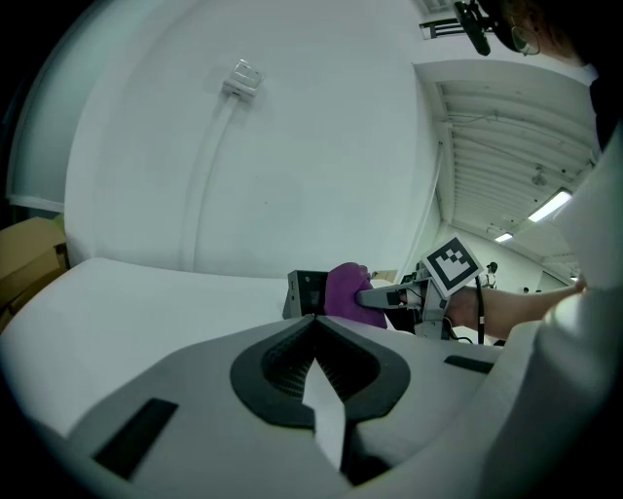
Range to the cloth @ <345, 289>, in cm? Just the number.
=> 24.9
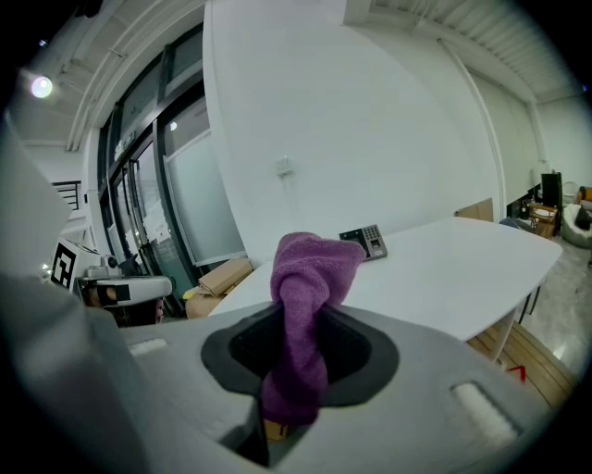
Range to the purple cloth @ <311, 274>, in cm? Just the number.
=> 9.9
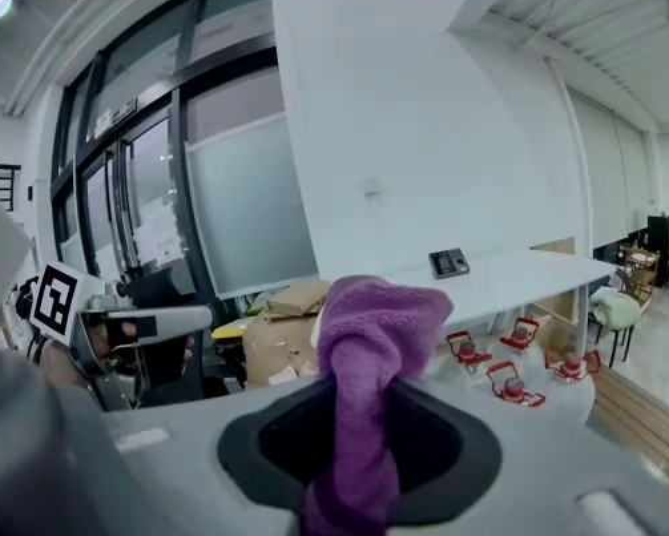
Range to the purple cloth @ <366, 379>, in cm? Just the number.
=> 9.0
